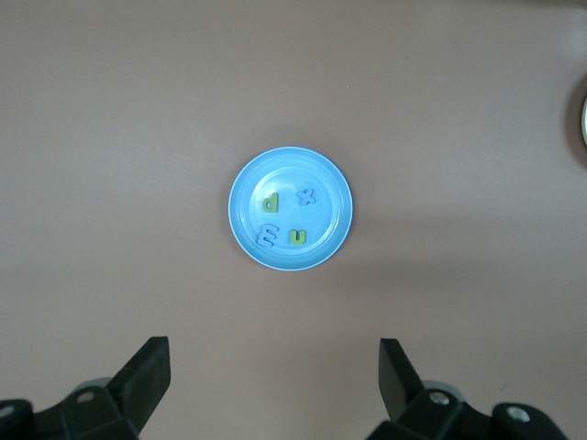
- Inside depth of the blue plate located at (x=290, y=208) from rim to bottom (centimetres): 2
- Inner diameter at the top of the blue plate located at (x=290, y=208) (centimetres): 19
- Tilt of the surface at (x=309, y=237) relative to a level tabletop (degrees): 4
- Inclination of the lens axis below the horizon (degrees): 85
